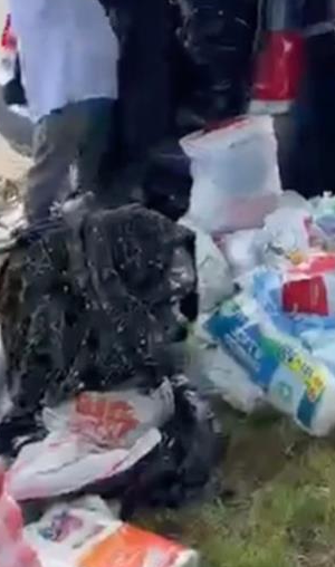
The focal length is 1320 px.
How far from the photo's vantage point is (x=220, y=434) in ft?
12.3

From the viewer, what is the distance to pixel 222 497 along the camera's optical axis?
3571mm

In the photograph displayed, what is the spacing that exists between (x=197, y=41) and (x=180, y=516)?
2.54 m

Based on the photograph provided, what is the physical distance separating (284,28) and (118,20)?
727mm

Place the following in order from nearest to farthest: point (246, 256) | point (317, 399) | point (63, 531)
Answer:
1. point (63, 531)
2. point (317, 399)
3. point (246, 256)

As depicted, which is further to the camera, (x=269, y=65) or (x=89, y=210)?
(x=269, y=65)

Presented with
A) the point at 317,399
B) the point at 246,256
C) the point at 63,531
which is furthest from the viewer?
the point at 246,256

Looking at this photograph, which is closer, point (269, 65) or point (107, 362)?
point (107, 362)

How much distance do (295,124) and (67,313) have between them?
1.98 metres

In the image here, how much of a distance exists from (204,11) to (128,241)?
83.8 inches

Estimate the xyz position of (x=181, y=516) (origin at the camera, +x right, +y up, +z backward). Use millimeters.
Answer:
(37, -599, -3441)

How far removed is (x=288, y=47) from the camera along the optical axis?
511 centimetres

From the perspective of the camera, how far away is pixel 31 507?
10.7ft

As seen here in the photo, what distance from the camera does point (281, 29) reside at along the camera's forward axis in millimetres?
5131

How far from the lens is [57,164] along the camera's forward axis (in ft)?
18.1

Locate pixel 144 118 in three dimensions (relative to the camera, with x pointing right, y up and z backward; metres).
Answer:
(-0.10, 0.68, -5.42)

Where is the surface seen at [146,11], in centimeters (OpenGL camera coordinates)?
(-9, 112, -539)

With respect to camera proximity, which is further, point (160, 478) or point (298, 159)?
point (298, 159)

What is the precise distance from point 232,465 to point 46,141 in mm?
2150

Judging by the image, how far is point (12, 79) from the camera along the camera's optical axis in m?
6.46

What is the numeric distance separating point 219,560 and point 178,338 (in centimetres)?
75

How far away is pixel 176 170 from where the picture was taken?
17.6 feet

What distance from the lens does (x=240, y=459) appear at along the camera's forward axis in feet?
12.5
